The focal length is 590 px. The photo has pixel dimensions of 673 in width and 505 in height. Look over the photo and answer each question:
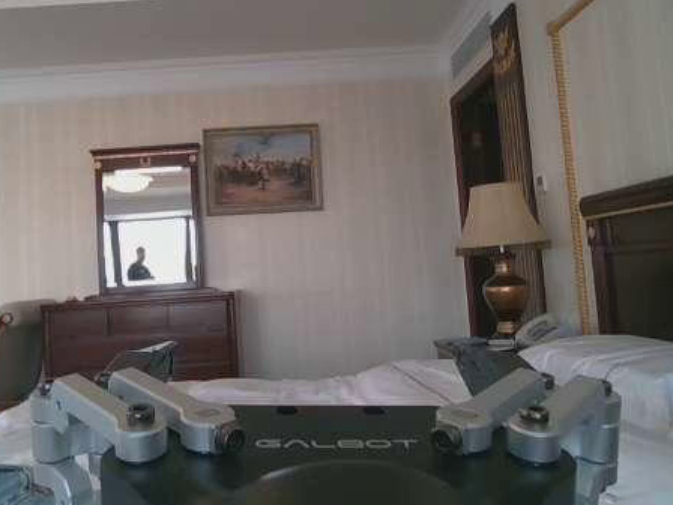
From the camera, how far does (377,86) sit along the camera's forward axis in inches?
159.46

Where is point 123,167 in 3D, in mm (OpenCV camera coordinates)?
(-1421, -568, 3805)

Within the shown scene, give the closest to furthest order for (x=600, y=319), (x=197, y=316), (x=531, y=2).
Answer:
1. (x=600, y=319)
2. (x=531, y=2)
3. (x=197, y=316)

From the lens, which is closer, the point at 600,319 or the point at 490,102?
the point at 600,319

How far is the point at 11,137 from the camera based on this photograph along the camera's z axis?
12.354 ft

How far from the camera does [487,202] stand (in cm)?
271.5

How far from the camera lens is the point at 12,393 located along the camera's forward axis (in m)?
3.349

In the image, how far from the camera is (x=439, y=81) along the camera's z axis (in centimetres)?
409.6

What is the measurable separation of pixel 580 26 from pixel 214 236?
2.484 meters

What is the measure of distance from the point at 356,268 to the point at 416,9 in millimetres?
1669

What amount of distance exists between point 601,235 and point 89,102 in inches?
127.56

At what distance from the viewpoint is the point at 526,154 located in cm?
293.4

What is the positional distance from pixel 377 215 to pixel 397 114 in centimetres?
71.4

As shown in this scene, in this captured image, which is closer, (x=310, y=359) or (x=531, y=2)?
(x=531, y=2)

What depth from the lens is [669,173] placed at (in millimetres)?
1935

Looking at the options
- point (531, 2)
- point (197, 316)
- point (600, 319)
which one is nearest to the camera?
point (600, 319)

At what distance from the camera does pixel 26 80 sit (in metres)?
3.762

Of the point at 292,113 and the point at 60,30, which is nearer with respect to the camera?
the point at 60,30

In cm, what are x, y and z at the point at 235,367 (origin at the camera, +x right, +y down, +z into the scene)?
(-59.2, 66.5, 341.9)

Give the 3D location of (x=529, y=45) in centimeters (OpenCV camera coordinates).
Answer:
(91.7, -98.8, 282.2)

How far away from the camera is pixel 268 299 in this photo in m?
3.917

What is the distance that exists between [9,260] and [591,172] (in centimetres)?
346.9

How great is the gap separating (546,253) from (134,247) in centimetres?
250.6
